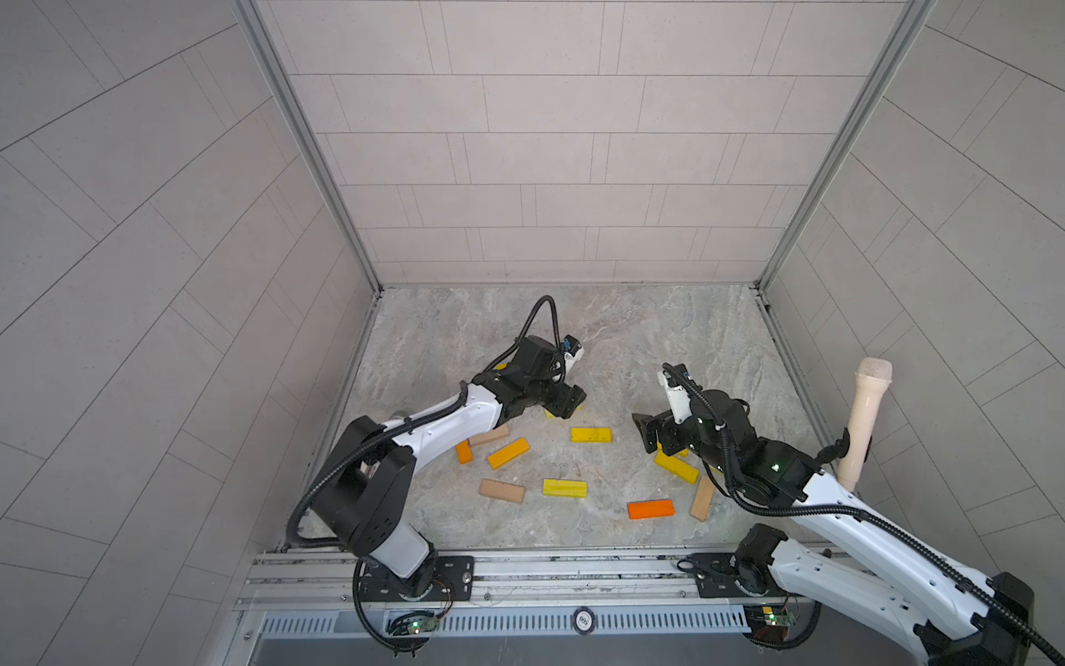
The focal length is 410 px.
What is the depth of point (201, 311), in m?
0.662
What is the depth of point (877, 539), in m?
0.455
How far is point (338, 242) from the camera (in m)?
1.064
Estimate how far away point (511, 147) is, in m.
0.940
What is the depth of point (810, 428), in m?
0.942
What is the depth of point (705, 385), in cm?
101.7
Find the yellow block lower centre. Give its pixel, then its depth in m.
(562, 488), 0.861 m
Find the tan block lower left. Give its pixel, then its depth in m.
(491, 488), 0.852 m
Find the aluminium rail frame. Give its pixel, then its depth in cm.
(503, 578), 75.1 cm
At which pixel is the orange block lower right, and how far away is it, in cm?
(663, 507), 83.1 cm
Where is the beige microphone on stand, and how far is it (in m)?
(873, 376), 0.661 m
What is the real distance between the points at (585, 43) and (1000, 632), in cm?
98.4
